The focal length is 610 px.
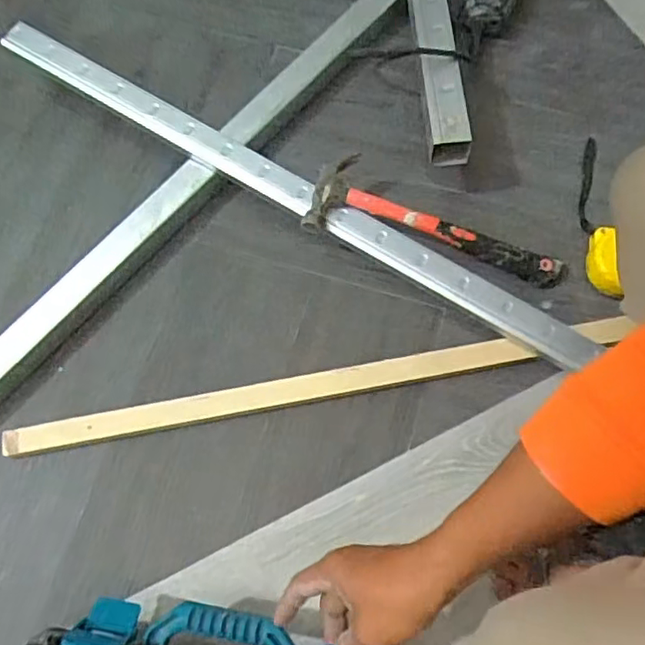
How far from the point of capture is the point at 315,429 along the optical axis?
25.64 inches

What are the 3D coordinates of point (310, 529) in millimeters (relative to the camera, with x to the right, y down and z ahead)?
(-12, 207, 613)

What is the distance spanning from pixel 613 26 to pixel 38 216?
2.597ft

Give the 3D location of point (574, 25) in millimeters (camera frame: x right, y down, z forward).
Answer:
(339, -399, 821)

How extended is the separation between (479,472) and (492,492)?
0.194 m

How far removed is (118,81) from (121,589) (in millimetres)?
556

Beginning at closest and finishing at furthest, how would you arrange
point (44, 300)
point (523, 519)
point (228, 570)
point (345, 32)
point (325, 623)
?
point (523, 519)
point (325, 623)
point (228, 570)
point (44, 300)
point (345, 32)

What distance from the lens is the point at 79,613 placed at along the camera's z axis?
23.70 inches

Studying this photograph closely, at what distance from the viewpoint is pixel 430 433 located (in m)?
0.657

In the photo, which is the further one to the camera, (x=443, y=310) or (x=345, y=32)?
(x=345, y=32)

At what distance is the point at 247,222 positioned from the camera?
707 mm

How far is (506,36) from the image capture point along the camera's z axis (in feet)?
2.615

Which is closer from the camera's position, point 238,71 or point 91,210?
point 91,210

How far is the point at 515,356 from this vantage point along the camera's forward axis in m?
0.657

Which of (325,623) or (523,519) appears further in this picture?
(325,623)

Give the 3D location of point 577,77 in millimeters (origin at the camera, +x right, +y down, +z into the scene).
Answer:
(336, -323, 804)

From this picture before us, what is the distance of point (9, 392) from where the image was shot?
0.637 meters

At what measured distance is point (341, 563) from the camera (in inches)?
18.47

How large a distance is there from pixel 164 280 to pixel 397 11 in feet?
1.472

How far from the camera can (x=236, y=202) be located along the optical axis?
0.705m

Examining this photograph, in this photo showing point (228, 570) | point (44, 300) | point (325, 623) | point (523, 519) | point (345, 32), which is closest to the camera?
point (523, 519)

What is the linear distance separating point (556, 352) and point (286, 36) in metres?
0.569

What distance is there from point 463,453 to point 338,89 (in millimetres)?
470
